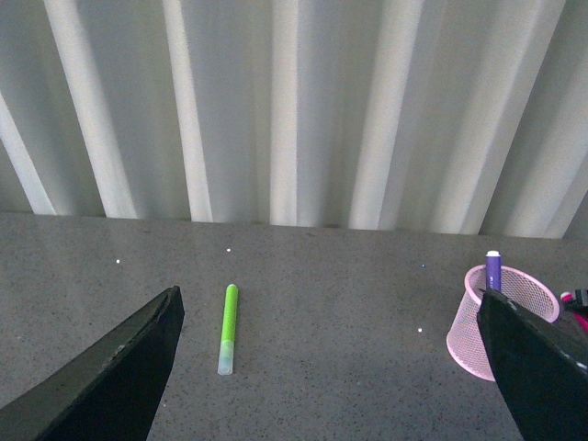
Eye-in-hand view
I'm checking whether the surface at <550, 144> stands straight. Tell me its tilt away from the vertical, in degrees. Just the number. 3
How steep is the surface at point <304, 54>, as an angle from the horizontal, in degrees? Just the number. 88
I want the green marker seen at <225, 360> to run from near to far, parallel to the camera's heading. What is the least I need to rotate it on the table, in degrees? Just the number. 6
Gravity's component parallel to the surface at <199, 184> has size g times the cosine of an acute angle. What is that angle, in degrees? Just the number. 7
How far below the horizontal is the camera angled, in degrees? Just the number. 30
